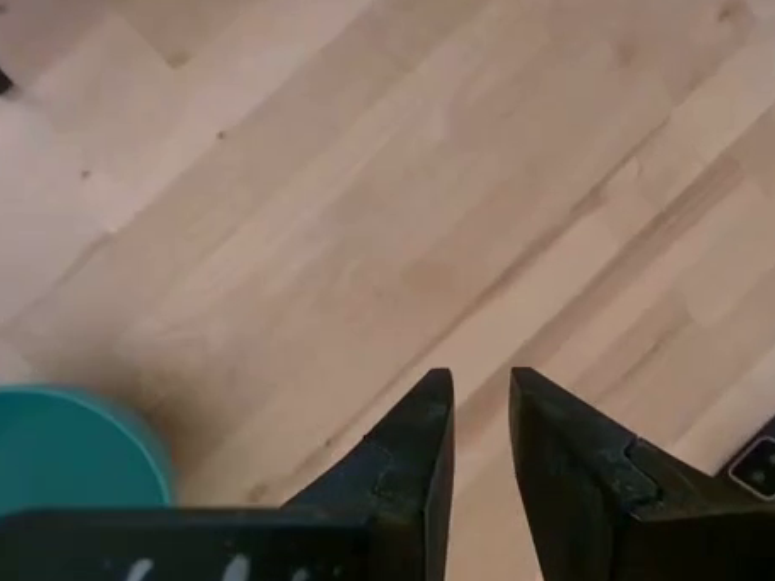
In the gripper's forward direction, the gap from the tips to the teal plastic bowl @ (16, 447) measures seven inches.
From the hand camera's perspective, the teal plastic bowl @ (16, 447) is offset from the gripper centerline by six inches down.
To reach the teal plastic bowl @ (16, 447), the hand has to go left.
